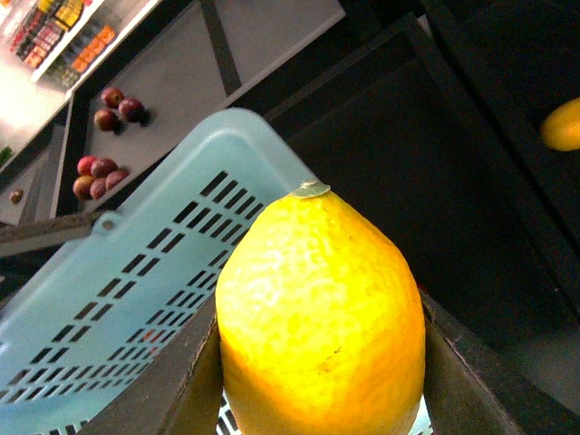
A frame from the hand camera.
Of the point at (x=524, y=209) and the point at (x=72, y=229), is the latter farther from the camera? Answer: No
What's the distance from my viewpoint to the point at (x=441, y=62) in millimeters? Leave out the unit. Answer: 538
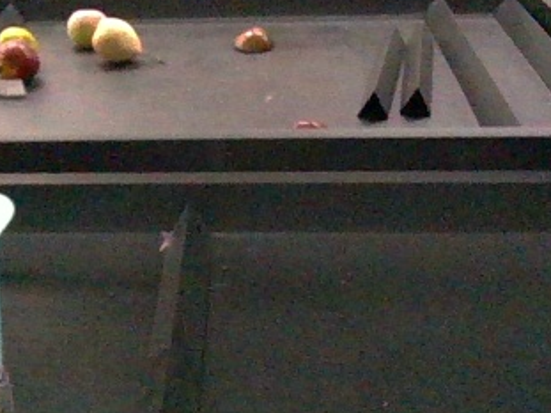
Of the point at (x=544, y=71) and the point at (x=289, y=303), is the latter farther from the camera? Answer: No
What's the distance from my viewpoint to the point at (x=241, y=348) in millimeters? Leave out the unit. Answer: 686
